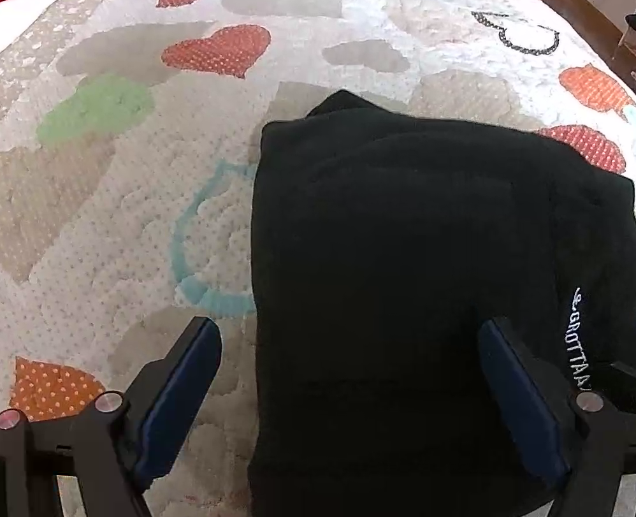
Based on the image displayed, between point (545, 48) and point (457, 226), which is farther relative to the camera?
point (545, 48)

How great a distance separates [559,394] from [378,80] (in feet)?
0.831

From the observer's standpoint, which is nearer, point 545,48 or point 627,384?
point 627,384

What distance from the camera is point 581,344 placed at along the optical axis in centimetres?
13.4

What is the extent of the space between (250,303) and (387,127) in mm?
102

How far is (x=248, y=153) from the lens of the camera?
0.219m

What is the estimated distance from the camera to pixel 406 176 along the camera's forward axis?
15.0 centimetres

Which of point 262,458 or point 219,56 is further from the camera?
point 219,56

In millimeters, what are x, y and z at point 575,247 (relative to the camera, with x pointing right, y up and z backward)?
(108, 2, -141)

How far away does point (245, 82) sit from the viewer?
25.8 cm

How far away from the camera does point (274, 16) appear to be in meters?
0.318

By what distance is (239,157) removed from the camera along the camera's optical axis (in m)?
0.217

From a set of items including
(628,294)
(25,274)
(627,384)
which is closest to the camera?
(627,384)

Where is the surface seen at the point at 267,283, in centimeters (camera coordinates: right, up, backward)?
(-1.8, -0.9, -14.3)

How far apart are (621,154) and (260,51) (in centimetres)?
31.2

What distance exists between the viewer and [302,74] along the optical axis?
26.6cm

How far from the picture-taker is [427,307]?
126mm

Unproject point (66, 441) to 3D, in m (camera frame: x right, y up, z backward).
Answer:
(-0.055, -0.041, -0.066)

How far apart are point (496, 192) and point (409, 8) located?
0.311 meters

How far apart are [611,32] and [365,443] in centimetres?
290.8

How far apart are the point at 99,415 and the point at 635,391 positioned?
0.541ft

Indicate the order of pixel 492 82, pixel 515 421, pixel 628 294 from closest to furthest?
pixel 515 421 → pixel 628 294 → pixel 492 82

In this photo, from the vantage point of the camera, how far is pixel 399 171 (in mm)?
152
